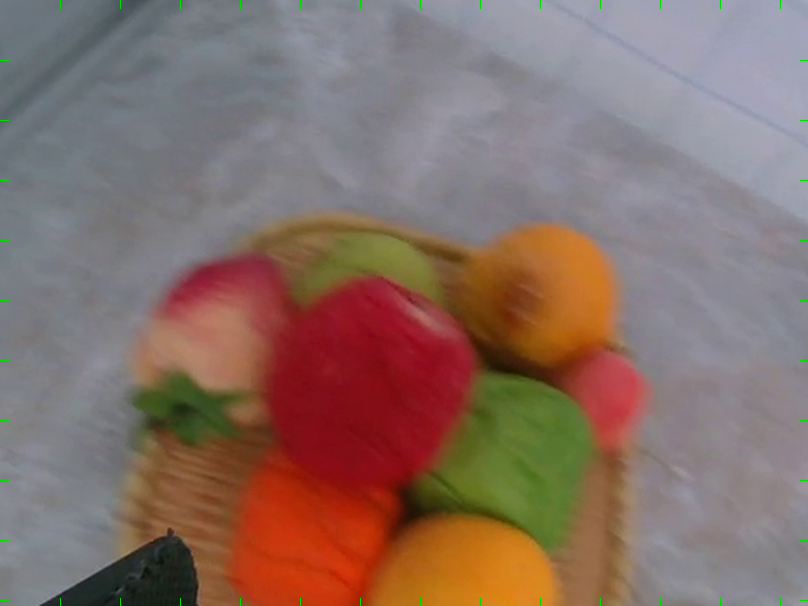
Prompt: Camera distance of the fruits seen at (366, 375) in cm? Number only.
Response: 19.4

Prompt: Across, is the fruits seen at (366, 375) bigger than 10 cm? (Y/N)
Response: N.

